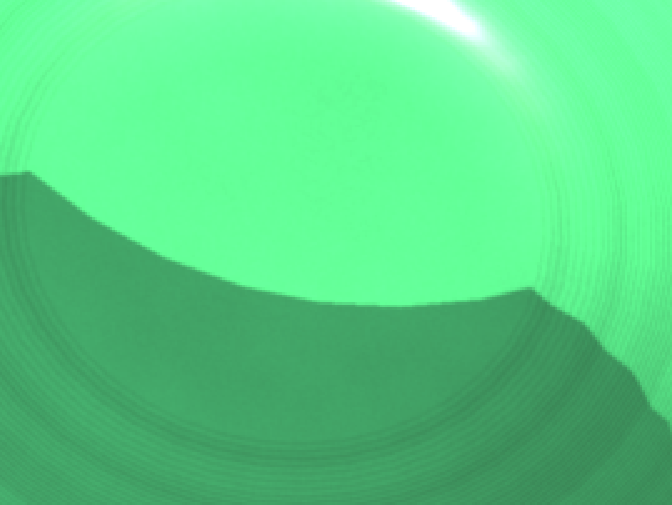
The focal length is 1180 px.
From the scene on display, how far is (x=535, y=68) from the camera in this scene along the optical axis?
0.14 metres

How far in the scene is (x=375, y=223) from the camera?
159 millimetres

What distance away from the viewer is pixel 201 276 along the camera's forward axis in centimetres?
16.5

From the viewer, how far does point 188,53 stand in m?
0.15

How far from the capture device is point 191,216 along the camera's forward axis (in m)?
0.16

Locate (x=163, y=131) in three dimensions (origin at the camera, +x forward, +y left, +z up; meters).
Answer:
(0.154, 0.022, 0.016)

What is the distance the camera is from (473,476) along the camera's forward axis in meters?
0.17

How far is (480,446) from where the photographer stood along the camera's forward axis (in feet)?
0.56

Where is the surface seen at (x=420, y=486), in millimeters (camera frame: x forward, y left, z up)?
(175, -13, -35)

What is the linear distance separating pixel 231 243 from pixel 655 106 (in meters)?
0.06

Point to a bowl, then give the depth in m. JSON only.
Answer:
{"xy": [276, 243], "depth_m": 0.161}

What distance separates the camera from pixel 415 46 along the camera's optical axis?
14.6 centimetres
